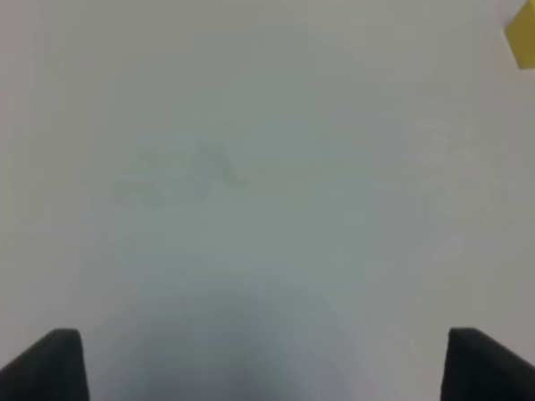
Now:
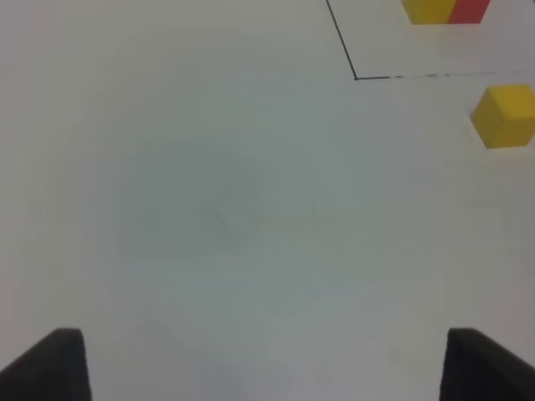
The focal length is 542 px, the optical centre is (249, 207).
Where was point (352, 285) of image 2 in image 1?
[362, 237]
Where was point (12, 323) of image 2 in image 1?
[8, 286]
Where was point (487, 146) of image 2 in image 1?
[520, 66]
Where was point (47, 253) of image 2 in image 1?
[36, 206]
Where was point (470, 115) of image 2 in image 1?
[504, 27]
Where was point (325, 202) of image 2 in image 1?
[335, 140]
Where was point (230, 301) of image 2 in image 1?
[233, 257]
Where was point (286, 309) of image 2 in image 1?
[292, 265]
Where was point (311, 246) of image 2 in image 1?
[319, 194]
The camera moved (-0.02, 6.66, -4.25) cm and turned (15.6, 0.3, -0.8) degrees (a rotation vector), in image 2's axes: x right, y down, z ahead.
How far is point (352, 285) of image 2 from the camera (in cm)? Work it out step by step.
Same point in image 1: (362, 237)
Lens distortion: small
With the camera's turn undone = (362, 237) rotated by (-15.6, -0.3, 0.8) degrees = (364, 393)
Parallax in y = 393 − 285 = 108 px
Pixels from centre = 393 − 207 = 186 px
Depth = (focal length × move down − pixels from centre × move ahead) / parallax = (542 × 6.66 − 186 × (-4.25)) / 108 = (3609.72 − (-790.5)) / 108 = 4400.22 / 108 = 40.7 cm
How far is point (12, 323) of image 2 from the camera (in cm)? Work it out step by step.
Same point in image 1: (8, 286)
Lens distortion: small
With the camera's turn undone = (8, 286) rotated by (-15.6, -0.3, 0.8) degrees = (-17, 444)
Parallax in y = 444 − 323 = 121 px
Pixels from centre = 444 − 207 = 237 px
Depth = (focal length × move down − pixels from centre × move ahead) / parallax = (542 × 6.66 − 237 × (-4.25)) / 121 = (3609.72 − (-1007.25)) / 121 = 4616.97 / 121 = 38.2 cm
